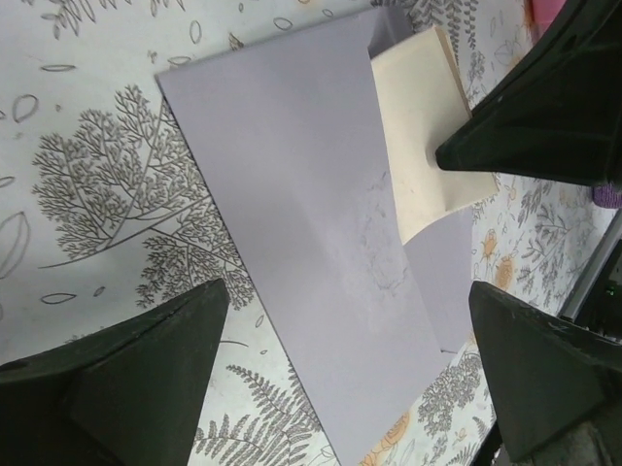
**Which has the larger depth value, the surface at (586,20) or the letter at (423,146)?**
letter at (423,146)

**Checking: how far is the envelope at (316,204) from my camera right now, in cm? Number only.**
19.4

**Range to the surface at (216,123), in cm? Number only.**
16.1

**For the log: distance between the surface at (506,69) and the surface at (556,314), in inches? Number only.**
10.0

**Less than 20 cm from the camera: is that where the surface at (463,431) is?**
no

